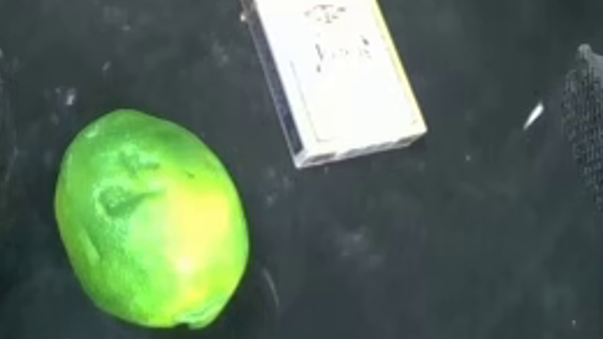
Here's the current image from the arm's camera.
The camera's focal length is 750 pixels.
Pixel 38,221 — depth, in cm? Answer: Around 28.7 centimeters.
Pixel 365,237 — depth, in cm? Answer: Around 34.1 centimeters.
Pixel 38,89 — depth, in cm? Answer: Around 30.4 centimeters.
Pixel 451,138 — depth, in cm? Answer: Around 37.7 centimeters.
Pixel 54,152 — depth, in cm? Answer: Around 29.8 centimeters.
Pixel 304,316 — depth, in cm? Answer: Around 31.7 centimeters.
